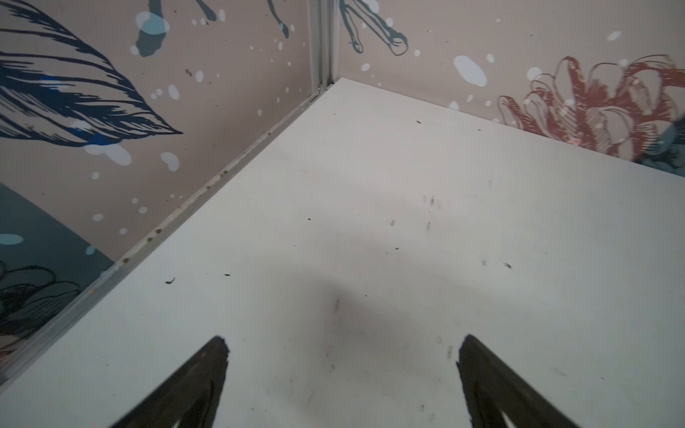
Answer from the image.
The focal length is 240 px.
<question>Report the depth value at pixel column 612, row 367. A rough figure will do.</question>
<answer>0.19 metres</answer>
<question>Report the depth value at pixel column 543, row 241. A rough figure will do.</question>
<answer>0.26 metres</answer>
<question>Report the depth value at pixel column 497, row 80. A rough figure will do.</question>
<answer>0.40 metres</answer>
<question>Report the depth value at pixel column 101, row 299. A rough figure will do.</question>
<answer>0.21 metres</answer>
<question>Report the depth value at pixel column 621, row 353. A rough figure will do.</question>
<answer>0.20 metres</answer>
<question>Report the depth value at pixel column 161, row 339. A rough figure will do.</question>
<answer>0.19 metres</answer>
